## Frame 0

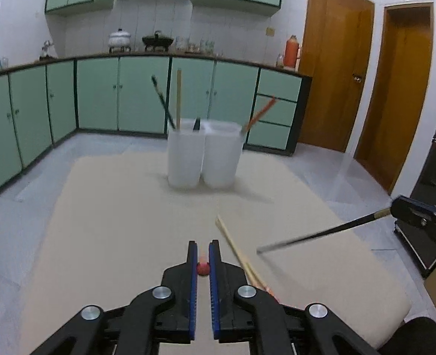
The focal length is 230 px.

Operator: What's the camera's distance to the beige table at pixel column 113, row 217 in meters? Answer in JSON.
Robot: {"value_m": 0.36}
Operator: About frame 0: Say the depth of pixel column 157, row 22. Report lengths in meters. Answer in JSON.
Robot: {"value_m": 1.97}
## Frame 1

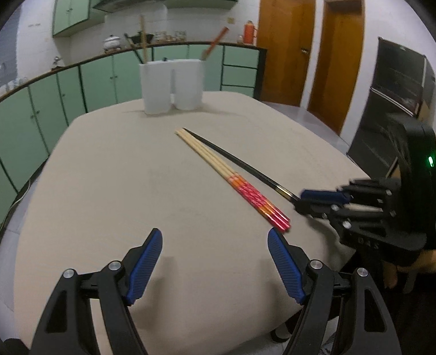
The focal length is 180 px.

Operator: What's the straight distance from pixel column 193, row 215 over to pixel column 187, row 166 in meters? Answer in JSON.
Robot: {"value_m": 0.08}
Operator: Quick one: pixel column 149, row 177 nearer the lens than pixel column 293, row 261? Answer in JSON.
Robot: {"value": false}
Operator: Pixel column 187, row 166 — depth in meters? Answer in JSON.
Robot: {"value_m": 0.22}
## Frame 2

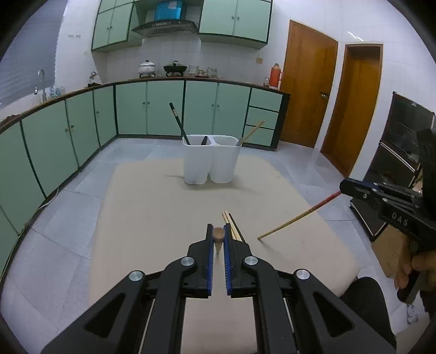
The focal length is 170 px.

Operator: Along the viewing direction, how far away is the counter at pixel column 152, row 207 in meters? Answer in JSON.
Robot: {"value_m": 0.38}
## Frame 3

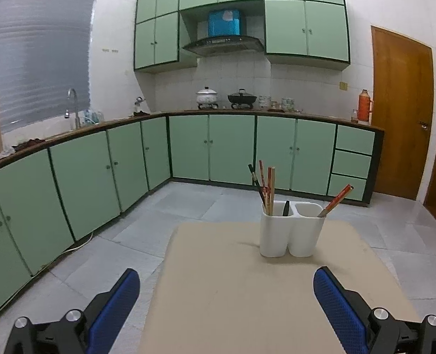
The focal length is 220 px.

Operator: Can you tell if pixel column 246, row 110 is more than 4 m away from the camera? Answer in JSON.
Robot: {"value": false}
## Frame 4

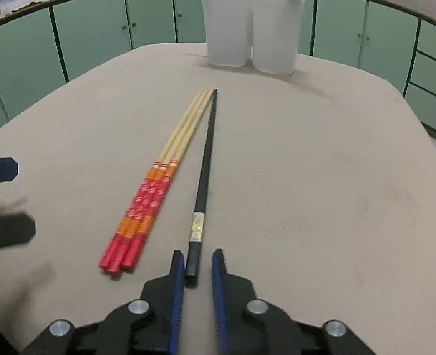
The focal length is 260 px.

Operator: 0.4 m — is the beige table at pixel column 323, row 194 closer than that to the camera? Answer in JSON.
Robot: {"value": true}
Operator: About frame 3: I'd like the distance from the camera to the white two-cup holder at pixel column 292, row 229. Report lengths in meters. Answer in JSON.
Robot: {"value_m": 0.47}
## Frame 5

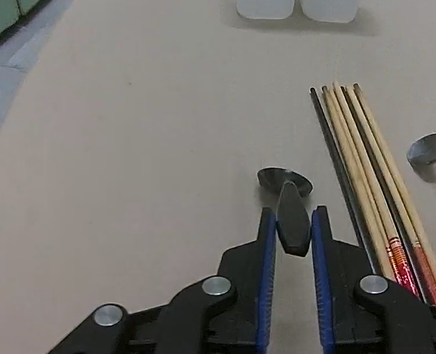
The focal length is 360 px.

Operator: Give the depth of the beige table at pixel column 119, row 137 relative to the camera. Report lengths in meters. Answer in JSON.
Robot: {"value_m": 0.27}
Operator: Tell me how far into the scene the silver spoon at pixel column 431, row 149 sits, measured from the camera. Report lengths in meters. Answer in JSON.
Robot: {"value_m": 0.23}
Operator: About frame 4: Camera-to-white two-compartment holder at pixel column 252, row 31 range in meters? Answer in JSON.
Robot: {"value_m": 0.35}
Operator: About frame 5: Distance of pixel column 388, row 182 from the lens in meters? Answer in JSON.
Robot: {"value_m": 0.23}
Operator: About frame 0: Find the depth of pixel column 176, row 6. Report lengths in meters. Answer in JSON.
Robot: {"value_m": 1.89}
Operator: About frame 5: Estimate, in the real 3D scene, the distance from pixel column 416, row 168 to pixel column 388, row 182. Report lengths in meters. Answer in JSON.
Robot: {"value_m": 0.03}
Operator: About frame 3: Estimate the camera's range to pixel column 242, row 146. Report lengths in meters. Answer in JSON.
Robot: {"value_m": 2.06}
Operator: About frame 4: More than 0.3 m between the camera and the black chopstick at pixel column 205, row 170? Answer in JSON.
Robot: {"value": false}
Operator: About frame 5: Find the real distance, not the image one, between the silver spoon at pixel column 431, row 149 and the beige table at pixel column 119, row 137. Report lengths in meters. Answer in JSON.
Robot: {"value_m": 0.24}
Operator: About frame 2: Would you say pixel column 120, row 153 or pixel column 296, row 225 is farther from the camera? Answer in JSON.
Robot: {"value": "pixel column 120, row 153"}
